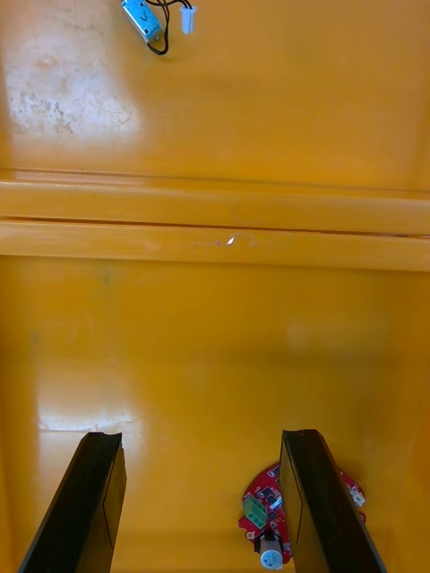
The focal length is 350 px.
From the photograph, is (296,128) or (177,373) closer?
(296,128)

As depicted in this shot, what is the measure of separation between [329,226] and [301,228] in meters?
0.012

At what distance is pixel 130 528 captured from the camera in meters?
0.276

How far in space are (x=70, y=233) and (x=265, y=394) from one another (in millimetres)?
171

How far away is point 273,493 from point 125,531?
0.400 ft

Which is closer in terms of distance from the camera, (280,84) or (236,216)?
(236,216)

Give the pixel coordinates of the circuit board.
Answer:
[259,507]

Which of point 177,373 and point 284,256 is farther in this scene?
point 177,373

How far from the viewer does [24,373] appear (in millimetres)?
236

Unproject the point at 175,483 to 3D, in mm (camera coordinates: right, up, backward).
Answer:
(-24, -156, -266)

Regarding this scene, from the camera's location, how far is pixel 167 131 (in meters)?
0.199

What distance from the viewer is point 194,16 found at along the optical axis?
0.604ft

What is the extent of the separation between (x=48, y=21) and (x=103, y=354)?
0.193m

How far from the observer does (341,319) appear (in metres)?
0.236

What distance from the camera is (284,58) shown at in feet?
0.629

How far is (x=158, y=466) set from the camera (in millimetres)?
261

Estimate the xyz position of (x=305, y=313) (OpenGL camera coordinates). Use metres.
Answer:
(0.065, -0.024, -0.234)

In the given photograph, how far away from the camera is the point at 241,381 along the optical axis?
24.5 cm
